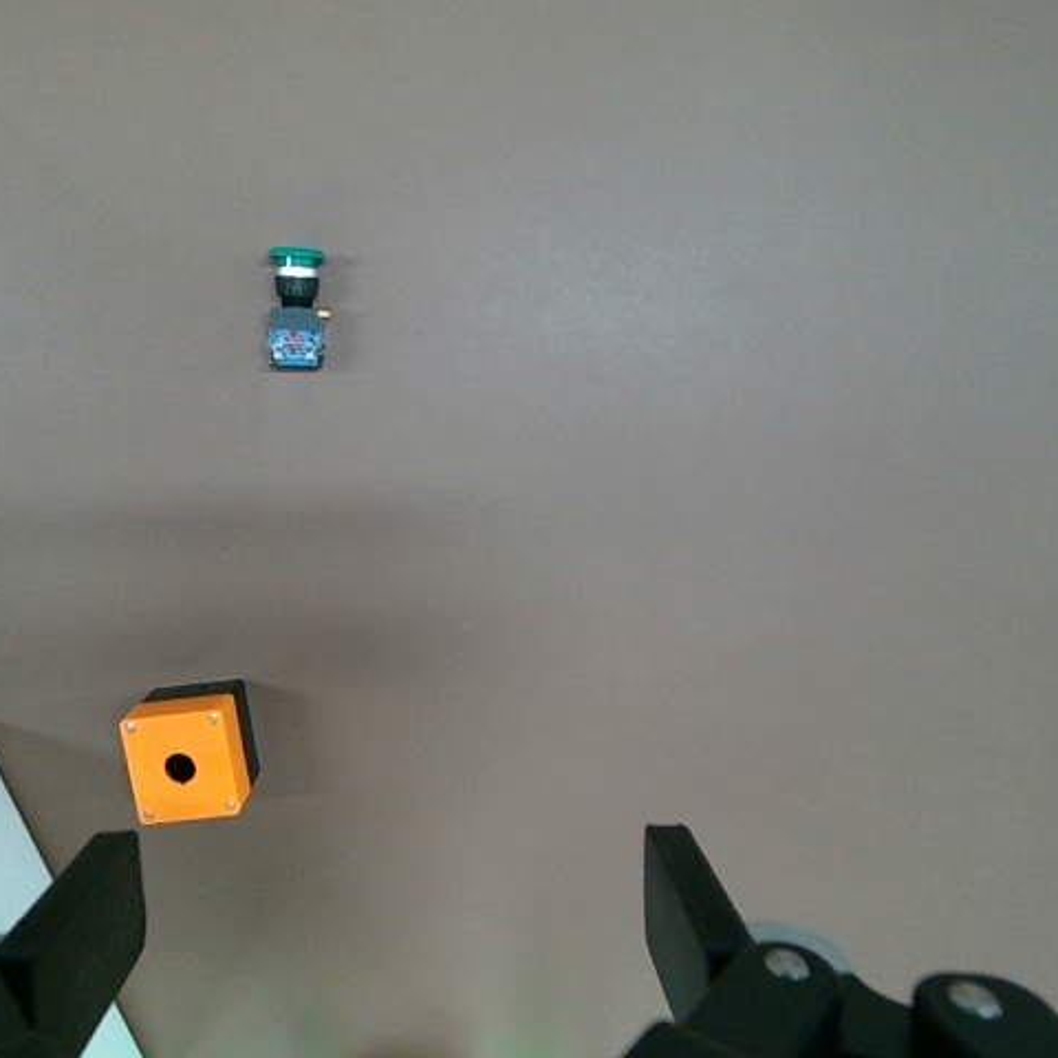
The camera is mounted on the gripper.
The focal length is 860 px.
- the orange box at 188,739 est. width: 0.086 m
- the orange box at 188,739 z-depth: 0.590 m
